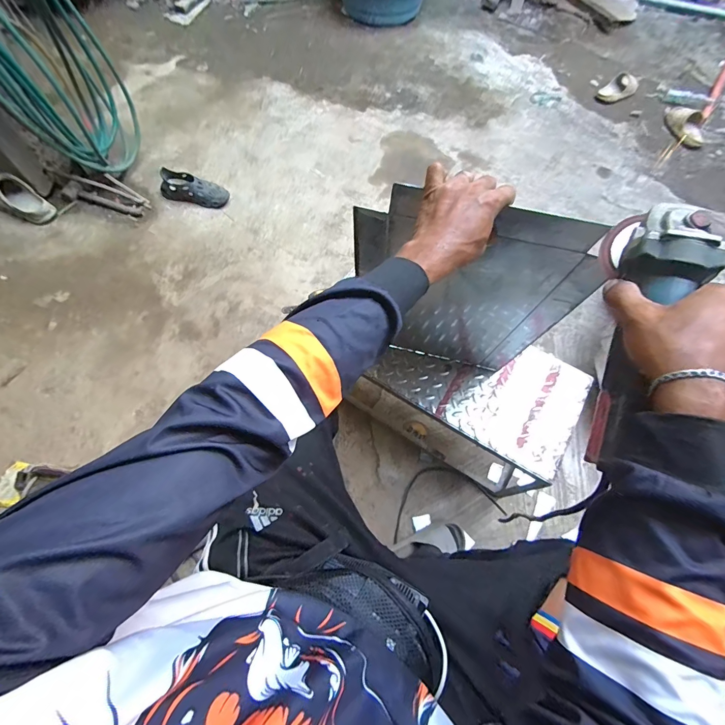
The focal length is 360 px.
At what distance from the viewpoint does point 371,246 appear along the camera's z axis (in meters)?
0.548

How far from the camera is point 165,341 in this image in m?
1.213

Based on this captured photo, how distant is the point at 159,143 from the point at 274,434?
201.4 cm

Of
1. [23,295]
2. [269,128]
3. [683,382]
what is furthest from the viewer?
[269,128]

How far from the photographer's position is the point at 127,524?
0.199 meters

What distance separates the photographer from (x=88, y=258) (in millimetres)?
1295

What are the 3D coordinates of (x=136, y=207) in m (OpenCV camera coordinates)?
(-0.939, -0.644, 1.474)

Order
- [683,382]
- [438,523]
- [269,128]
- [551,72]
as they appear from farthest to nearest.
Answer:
[551,72], [269,128], [438,523], [683,382]

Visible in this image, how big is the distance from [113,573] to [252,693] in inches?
5.25

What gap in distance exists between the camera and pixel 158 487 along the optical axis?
217 mm

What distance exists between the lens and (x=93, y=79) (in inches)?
60.15

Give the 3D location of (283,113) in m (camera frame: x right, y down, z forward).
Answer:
(-0.407, -1.291, 1.840)

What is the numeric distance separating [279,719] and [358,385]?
981 millimetres

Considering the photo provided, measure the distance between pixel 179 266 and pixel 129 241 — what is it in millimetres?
224

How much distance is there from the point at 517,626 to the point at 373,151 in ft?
6.044

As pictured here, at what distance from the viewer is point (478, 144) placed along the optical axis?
1.750 m

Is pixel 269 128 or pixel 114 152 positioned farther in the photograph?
pixel 269 128

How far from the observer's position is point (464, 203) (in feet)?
1.255

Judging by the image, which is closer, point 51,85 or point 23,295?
point 23,295

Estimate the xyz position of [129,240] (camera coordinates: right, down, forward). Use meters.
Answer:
(-0.897, -0.471, 1.368)

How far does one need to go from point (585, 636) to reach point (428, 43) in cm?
282.3

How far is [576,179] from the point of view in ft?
5.384
